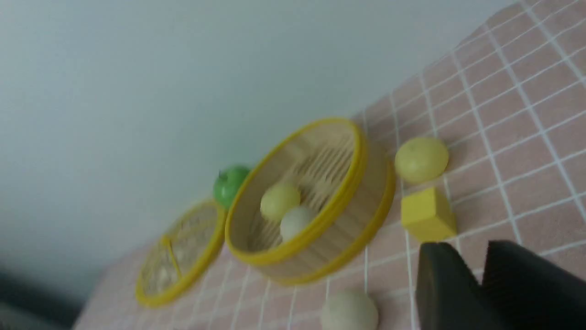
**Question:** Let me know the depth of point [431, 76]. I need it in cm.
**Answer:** 53.7 cm.

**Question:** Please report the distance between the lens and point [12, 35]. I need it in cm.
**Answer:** Roughly 57.4 cm.

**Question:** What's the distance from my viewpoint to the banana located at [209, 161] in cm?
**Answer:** No banana in view, so I can't say.

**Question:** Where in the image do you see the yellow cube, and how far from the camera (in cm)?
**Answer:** [428, 214], 35.4 cm

